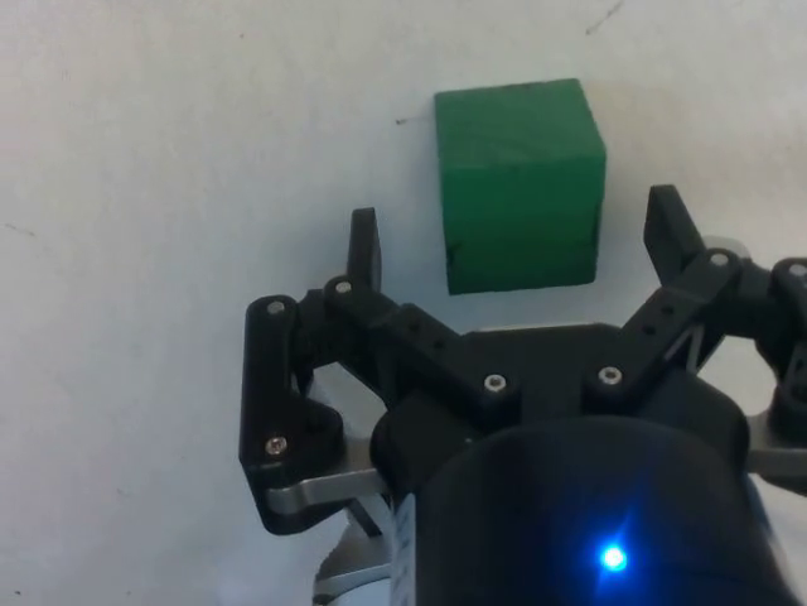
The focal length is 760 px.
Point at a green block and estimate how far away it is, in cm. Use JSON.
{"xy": [520, 148], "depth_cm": 22.7}
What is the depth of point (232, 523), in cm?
42.2
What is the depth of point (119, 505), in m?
0.41
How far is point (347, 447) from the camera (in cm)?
15.2
